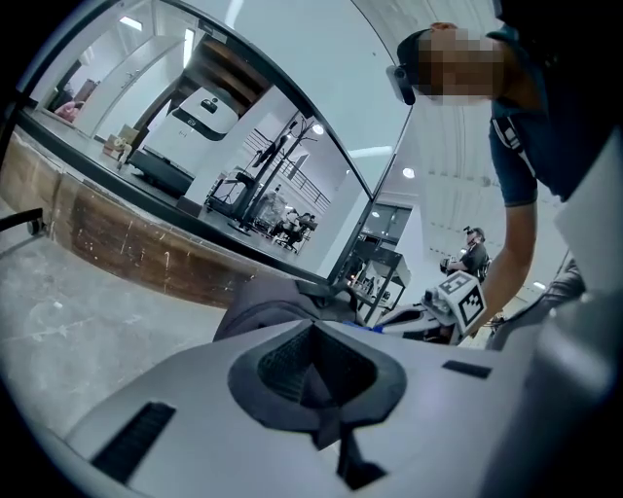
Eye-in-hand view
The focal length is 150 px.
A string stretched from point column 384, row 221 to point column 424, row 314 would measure 753.2 centimeters.
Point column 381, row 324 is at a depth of 23.6 centimeters.
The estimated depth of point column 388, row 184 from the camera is 590.3 centimeters.
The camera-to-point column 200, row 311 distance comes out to 57.7 centimeters.
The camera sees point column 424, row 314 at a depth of 20.7 centimeters.
